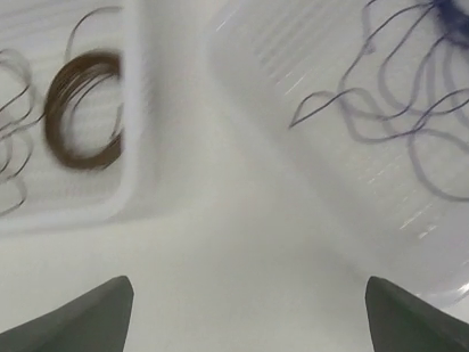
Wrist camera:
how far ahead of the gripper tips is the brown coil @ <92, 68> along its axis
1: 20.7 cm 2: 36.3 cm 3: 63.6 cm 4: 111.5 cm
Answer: 2
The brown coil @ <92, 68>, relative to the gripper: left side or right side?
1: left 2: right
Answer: 1
